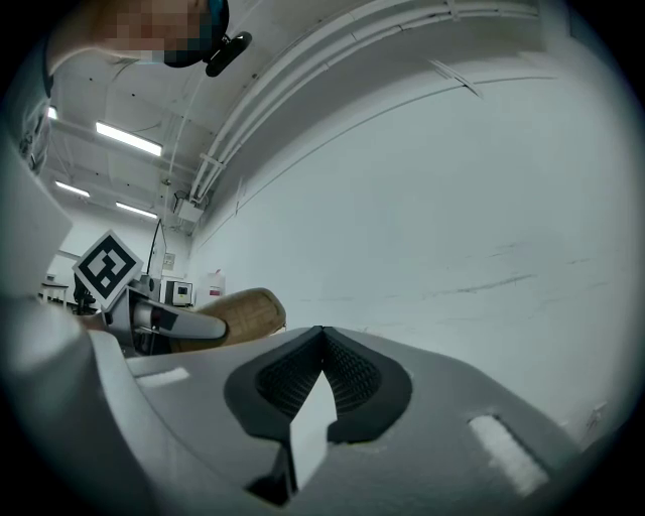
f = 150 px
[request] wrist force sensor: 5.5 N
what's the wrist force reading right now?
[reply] The wrist force sensor reads 5.5 N.
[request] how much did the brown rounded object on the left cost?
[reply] Can't tell from the photo.
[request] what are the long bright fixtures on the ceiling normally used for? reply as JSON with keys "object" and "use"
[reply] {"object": "ceiling lights", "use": "lighting the room"}
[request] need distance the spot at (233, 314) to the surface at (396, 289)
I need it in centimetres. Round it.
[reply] Around 53 cm
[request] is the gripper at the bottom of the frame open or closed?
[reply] It looks closed, with the black textured fingers brought together.
